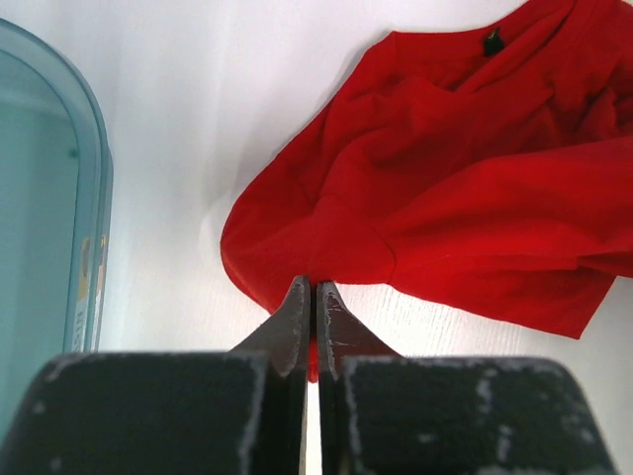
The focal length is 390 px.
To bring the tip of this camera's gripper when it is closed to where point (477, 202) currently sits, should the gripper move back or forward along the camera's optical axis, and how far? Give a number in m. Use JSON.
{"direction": "forward", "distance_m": 0.094}

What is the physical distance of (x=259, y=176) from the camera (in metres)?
0.294

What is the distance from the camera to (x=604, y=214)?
0.241 meters

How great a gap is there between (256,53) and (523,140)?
22.0 cm

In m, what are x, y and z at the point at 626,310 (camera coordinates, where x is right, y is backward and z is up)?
(0.276, -0.336, -0.061)

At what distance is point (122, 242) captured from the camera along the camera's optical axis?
0.306 m

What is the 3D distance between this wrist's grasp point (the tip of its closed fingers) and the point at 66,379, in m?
0.118

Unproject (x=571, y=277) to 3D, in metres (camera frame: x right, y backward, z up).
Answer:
(0.209, -0.312, -0.030)

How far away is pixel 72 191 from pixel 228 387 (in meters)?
0.332

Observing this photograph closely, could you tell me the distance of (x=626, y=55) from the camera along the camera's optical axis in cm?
28.8

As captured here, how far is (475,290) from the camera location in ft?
1.014

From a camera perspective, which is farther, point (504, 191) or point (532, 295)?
point (532, 295)

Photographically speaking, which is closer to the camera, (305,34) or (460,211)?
(460,211)

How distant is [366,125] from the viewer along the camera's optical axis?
300mm

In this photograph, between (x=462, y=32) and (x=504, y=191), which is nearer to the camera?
(x=504, y=191)

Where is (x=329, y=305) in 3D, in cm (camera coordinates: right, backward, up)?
(0.4, -11.2, -1.9)

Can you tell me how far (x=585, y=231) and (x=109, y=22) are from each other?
1.218ft

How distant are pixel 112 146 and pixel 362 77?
20.2 centimetres

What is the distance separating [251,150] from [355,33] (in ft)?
0.412

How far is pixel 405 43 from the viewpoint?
0.296m

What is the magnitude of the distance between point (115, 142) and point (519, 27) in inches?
13.00

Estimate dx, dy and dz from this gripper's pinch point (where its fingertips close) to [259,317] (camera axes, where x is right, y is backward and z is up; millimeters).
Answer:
(-45, -165, -44)

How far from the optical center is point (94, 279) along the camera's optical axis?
0.250 m

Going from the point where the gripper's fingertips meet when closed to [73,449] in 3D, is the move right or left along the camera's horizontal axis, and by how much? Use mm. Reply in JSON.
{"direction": "left", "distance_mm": 17}

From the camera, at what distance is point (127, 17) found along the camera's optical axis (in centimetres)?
29.1
